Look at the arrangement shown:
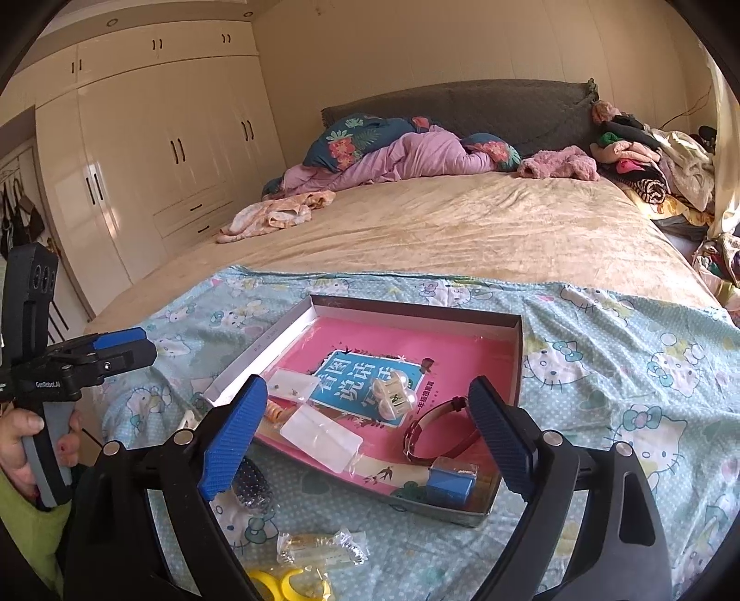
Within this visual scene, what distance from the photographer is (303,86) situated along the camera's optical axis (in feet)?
6.904

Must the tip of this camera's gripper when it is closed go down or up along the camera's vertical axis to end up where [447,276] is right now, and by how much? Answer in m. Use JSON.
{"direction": "up", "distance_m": 0.081}

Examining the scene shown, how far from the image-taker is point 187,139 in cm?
172.0

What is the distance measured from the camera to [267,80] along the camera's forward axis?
2.187m

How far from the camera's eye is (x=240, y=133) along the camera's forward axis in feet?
7.103

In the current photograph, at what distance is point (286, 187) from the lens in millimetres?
1375

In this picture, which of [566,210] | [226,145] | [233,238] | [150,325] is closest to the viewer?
[150,325]

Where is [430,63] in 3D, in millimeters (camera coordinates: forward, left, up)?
(1553, -481, 1841)

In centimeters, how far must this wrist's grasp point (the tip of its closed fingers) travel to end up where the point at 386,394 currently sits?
12.2

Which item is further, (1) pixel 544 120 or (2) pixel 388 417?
(1) pixel 544 120

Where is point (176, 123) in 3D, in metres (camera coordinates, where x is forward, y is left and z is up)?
(1.579, 1.571, 1.481)

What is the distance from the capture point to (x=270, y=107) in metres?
2.375

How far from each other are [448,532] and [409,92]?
235.3 cm

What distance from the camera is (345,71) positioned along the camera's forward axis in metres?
1.865

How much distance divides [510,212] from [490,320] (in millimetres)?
533

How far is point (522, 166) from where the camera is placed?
1086 millimetres

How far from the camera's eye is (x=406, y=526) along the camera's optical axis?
167 mm

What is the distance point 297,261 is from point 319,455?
0.515 metres

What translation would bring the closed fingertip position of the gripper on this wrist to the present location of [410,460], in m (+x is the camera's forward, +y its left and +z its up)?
(0.077, -0.034, -0.092)

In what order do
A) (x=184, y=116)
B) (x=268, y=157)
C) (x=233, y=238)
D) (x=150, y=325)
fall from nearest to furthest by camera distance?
(x=150, y=325) < (x=233, y=238) < (x=184, y=116) < (x=268, y=157)

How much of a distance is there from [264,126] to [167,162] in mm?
1162

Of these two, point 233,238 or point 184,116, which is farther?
point 184,116

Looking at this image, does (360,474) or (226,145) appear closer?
(360,474)

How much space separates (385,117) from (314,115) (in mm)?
855

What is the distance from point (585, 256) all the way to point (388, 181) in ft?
3.898

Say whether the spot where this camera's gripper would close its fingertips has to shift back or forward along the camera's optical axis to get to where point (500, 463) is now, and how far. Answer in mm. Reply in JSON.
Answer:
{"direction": "back", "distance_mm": 55}

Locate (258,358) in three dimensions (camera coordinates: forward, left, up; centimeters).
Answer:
(34.5, 14.2, -7.2)
